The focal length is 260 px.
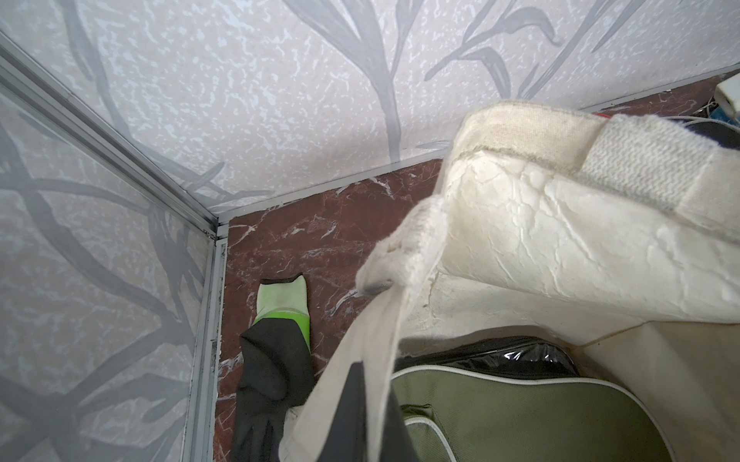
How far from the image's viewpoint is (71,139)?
1.034ft

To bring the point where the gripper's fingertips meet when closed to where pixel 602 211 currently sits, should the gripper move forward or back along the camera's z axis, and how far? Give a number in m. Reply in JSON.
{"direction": "forward", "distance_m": 0.038}

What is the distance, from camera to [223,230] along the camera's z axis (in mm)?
489

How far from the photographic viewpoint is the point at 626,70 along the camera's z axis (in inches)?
17.90

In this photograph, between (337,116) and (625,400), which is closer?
(625,400)

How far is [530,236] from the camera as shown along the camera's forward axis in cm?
15.9

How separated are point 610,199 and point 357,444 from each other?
6.06 inches

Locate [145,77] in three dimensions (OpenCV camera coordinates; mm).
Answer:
(-268, -171, 311)

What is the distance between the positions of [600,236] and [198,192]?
21.40 inches

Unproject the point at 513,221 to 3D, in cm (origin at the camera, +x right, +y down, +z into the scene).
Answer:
(8.7, -0.4, 15.6)

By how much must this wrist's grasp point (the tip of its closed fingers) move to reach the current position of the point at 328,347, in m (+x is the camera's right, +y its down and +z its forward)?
(-0.055, 0.100, 0.257)

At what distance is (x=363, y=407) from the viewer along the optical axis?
7.4 cm

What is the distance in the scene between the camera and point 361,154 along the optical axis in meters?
0.480

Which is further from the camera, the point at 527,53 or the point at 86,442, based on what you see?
the point at 527,53

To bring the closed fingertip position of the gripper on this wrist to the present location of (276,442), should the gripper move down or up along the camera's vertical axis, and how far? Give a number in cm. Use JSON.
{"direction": "down", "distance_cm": 17.9}

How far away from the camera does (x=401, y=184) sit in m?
0.460

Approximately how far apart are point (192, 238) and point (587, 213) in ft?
1.862

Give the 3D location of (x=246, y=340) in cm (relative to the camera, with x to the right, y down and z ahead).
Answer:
(-16.6, 14.1, 35.1)

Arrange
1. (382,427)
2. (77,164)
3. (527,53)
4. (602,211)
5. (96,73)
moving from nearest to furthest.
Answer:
1. (382,427)
2. (602,211)
3. (96,73)
4. (77,164)
5. (527,53)

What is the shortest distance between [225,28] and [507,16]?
1.171 feet

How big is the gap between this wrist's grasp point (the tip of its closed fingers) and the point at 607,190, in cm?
14.1

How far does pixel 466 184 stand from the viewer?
5.90 inches

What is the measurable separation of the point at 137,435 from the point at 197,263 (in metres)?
0.245

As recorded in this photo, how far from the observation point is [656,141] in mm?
113

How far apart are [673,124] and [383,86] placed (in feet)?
1.107

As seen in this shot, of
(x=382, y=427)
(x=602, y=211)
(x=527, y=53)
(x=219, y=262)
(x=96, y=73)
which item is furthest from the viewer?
(x=219, y=262)
